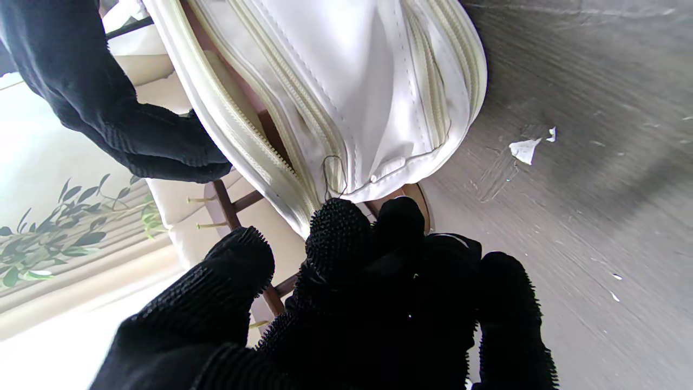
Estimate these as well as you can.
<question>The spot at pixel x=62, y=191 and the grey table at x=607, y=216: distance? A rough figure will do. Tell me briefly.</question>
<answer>I get 97 cm.</answer>
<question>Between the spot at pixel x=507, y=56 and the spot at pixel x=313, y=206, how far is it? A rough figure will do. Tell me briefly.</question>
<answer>The distance is about 10 cm.</answer>
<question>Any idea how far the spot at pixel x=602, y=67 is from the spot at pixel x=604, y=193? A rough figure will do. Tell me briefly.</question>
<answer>Roughly 4 cm.</answer>
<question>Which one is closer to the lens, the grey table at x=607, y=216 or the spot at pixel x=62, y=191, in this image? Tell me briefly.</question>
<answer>The grey table at x=607, y=216 is closest.</answer>
